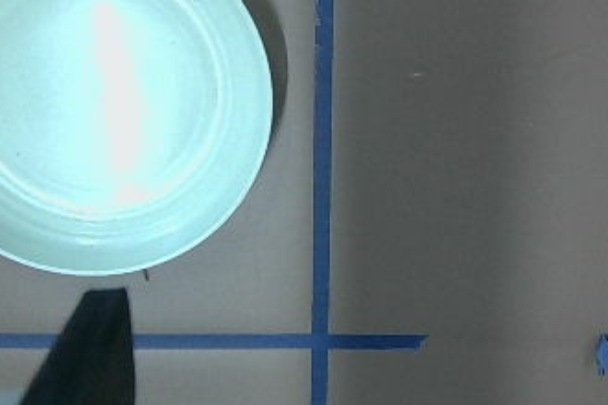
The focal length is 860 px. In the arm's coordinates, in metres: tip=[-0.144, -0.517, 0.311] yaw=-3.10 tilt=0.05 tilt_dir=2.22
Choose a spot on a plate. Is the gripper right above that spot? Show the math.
Plate: at (80, 94)
Going straight down, the gripper lands at: (344, 30)
Offset right in the image: about -0.143 m
Offset up in the image: about -0.031 m
Image right, in the arm's axes = (cos(yaw), sin(yaw)) = (cos(-3.10), sin(-3.10)) = (-0.999, -0.042)
Image up, in the arm's axes = (-sin(yaw), cos(yaw)) = (0.042, -0.999)
Move = offset right * image right + offset up * image up = -0.143 * (-0.999, -0.042) + (-0.031) * (0.042, -0.999) = (0.142, 0.037) m
New position = tip + move = (-0.144, -0.517) + (0.142, 0.037) = (-0.002, -0.480) m
Distance to move = sqrt(0.142^2 + 0.037^2) = 0.147 m
Lined up (within 0.02 m)? 0.147 >= 0.02, so no
